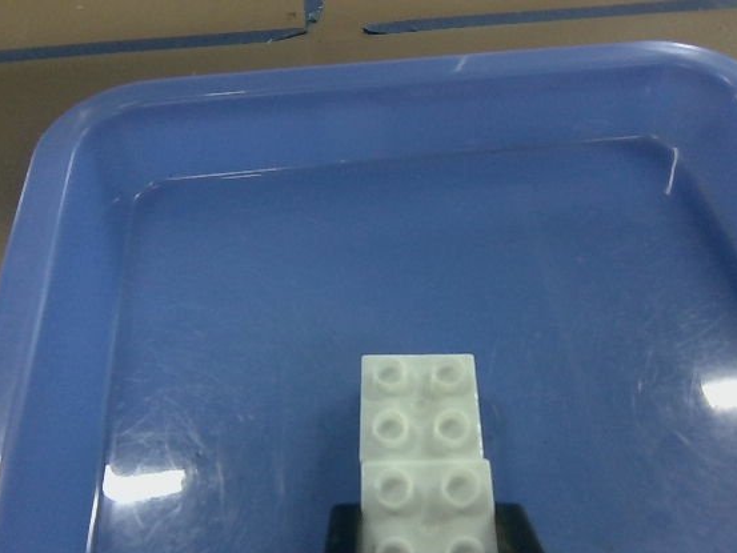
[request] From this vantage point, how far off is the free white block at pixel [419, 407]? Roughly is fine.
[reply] Close to 17cm.
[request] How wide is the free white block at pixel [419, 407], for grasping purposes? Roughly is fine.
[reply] It measures about 3cm.
